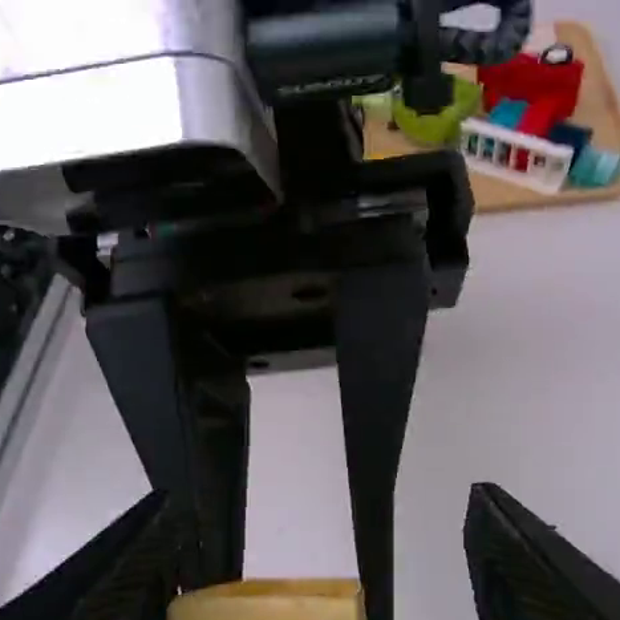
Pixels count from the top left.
TCP aim correction toward the yellow block: Left: 0.9 cm, down: 0.5 cm.
